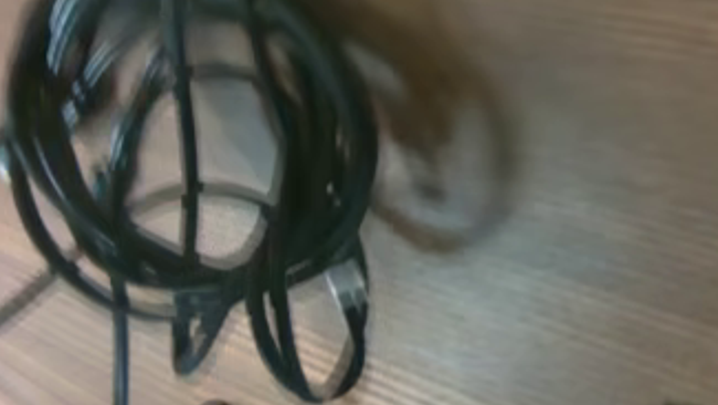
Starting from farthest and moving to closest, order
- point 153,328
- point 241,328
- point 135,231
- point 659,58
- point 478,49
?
point 153,328
point 241,328
point 135,231
point 478,49
point 659,58

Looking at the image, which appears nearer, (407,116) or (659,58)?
(659,58)

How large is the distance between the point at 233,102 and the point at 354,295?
6.0 cm

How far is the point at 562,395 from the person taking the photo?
0.170m

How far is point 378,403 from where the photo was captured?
0.213 meters

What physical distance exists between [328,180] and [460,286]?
44 mm

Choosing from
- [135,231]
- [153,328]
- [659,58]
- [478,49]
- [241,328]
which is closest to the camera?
[659,58]

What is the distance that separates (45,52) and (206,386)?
135 millimetres

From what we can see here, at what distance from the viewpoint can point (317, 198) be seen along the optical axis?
157 mm

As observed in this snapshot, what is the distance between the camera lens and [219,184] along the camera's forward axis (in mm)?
210

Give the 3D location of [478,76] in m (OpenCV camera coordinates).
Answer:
(0.025, -0.026, 0.145)

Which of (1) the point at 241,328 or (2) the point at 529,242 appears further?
(1) the point at 241,328

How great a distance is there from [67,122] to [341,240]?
74mm

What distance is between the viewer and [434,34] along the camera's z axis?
0.147m

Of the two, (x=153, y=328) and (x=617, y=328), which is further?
(x=153, y=328)

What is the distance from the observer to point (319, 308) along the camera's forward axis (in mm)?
209

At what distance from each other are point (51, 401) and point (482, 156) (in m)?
0.281

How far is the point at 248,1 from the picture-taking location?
0.496 ft

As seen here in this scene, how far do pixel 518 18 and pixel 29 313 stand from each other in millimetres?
266

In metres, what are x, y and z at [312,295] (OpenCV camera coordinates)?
(-0.012, 0.026, 0.208)

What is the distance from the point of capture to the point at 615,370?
15.7 centimetres

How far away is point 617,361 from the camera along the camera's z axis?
0.512ft

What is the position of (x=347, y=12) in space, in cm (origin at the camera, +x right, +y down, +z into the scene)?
(-0.2, -4.2, 15.8)
